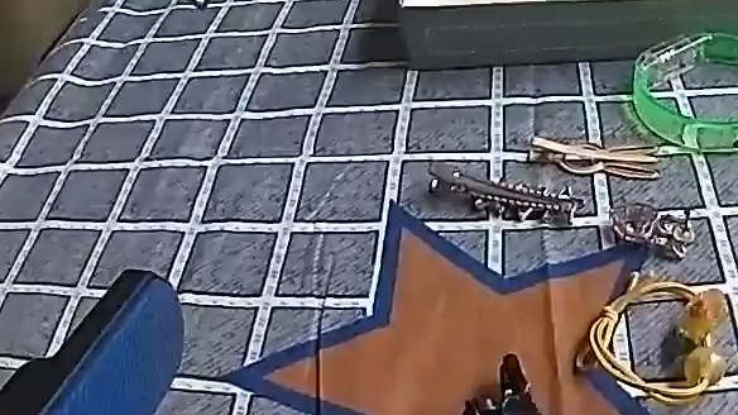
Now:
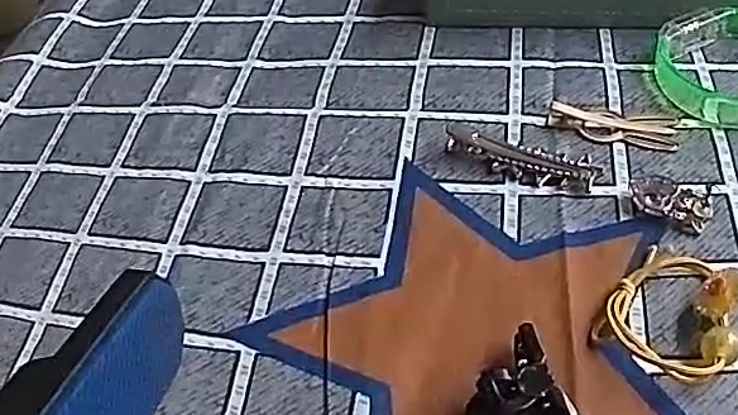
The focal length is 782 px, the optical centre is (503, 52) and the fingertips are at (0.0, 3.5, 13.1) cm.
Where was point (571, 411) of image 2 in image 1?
out of view
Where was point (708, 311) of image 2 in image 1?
[691, 333]
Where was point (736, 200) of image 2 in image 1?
[717, 223]
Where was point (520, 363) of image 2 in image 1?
[506, 393]
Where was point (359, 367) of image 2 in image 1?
[351, 403]
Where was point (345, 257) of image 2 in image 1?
[335, 299]
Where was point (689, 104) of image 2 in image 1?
[668, 131]
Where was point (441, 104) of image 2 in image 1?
[425, 145]
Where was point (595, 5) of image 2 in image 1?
[574, 40]
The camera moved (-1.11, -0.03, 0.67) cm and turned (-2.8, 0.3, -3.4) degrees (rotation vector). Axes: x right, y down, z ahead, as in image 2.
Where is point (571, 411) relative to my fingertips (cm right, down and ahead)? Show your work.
Same point in image 1: out of view, so can't triangulate
Depth by eye ≈ 20.8 cm
Right of the camera ≈ 2.0 cm
Down from the camera ≈ 10.3 cm
From the fingertips = (right, down, depth) - fingertips = (2.0, 10.3, 20.8) - (0.0, 3.5, 13.1) = (2.0, 6.8, 7.7) cm
If I closed now, would that point be between the fingertips? no
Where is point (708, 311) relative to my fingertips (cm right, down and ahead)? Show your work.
Same point in image 1: (691, 333)
Lens distortion: large, but it mostly cancels out here
With the camera's turn undone = (691, 333) rotated by (2.8, -0.3, 3.4) degrees = (668, 301)
Parallax in x = 668 - 708 = -40 px
Pixels from centre = 668 - 503 = 165 px
Depth = (focal length * move right - pixels from centre * move ahead) / parallax = (782 * (-1.11) - 165 * 0.67) / (-40) = (-868.02 - 110.55) / (-40) = -978.57 / (-40) = 24.5 cm
Right of the camera ≈ 6.8 cm
Down from the camera ≈ 8.6 cm
From the fingertips = (right, down, depth) - fingertips = (6.8, 8.6, 24.5) - (0.0, 3.5, 13.1) = (6.8, 5.1, 11.4) cm
If I closed now, would that point be between the fingertips? no
